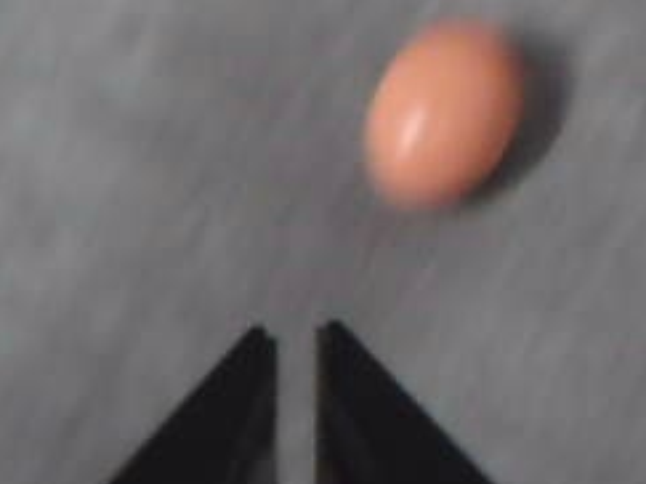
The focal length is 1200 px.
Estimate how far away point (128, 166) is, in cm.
42.7
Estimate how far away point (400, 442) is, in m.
0.094
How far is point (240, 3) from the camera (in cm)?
44.6
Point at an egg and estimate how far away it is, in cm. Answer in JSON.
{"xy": [445, 115], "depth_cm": 34.5}
